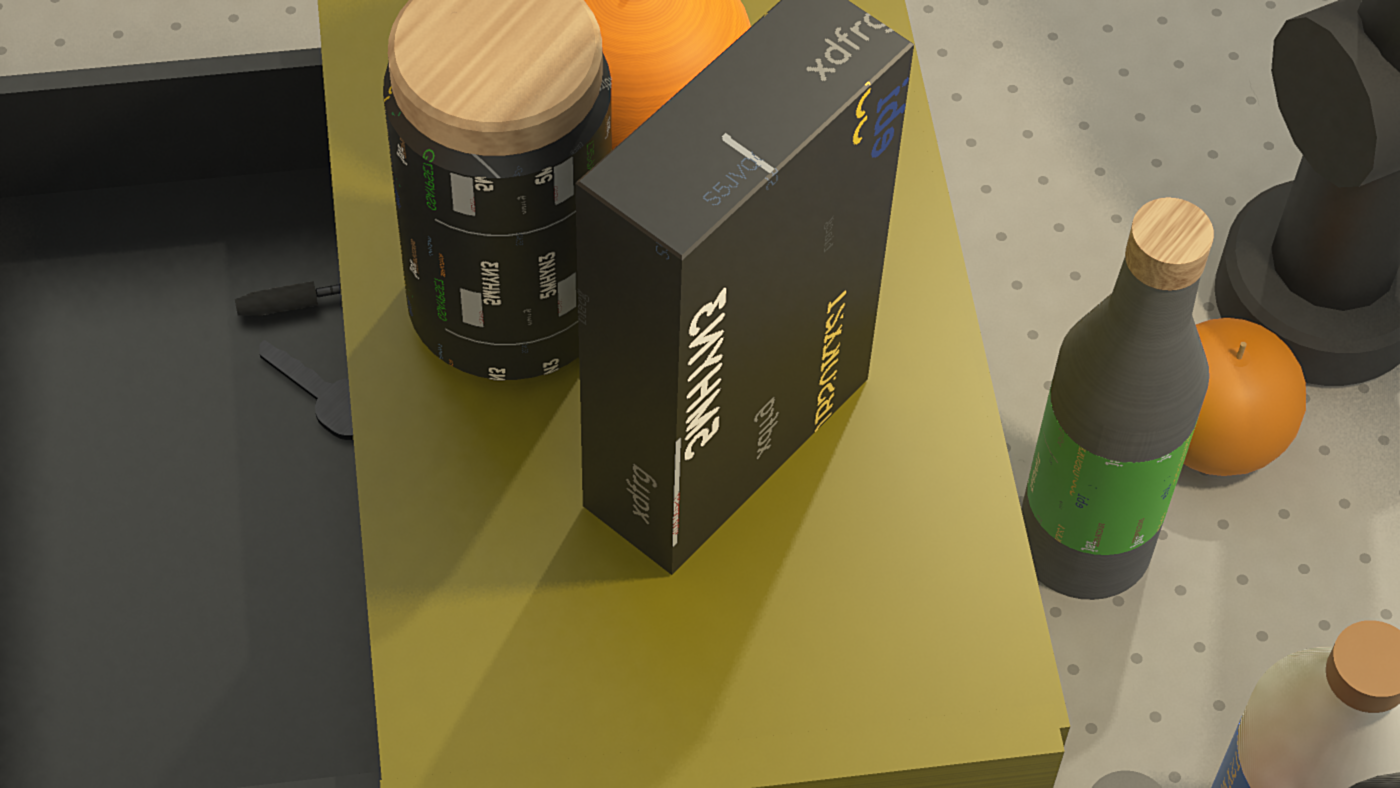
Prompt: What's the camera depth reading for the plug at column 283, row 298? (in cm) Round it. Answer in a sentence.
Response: From the look of it, the plug at column 283, row 298 is 102 cm from the camera.

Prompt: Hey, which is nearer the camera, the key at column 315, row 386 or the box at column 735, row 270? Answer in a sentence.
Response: Between the key at column 315, row 386 and the box at column 735, row 270, the lens is nearest to the box.

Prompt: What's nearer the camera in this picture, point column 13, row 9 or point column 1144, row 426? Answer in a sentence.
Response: Weighing point column 13, row 9 against point column 1144, row 426 for camera distance, the nearer is point column 1144, row 426.

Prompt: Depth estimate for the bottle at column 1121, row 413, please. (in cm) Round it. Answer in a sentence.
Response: From the lens, the bottle at column 1121, row 413 is about 109 cm away.

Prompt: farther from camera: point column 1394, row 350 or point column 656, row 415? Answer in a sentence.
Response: Out of point column 1394, row 350 and point column 656, row 415, the one further from the camera is point column 1394, row 350.

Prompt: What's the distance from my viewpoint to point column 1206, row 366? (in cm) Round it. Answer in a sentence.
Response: The estimated depth of point column 1206, row 366 from the camera is 110 cm.

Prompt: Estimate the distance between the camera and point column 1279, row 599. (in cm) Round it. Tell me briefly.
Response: Point column 1279, row 599 sits 121 cm from the camera.

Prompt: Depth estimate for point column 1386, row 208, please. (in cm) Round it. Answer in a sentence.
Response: From the viewpoint of this photo, point column 1386, row 208 is 118 cm away.

